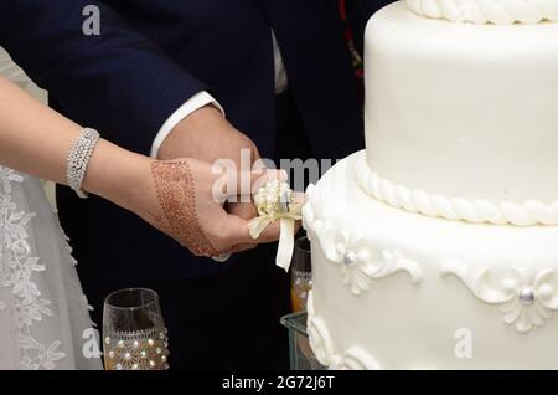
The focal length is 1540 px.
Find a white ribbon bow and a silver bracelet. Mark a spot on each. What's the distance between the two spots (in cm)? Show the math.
White ribbon bow: at (274, 211), depth: about 147.3 cm
Silver bracelet: at (81, 159), depth: about 151.1 cm
Gap across the image: about 19.7 cm
Depth gap = 151.1 - 147.3 = 3.8 cm
Total distance = sqrt(gap across the image^2 + depth gap^2) = sqrt(19.7^2 + 3.8^2) = 20.1 cm
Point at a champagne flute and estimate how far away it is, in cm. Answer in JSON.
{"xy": [134, 332], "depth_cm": 155.7}
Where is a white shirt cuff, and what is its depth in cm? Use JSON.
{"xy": [180, 116], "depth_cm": 154.2}
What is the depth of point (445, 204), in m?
1.33
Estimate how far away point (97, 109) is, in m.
1.60
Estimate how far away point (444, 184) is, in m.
1.34
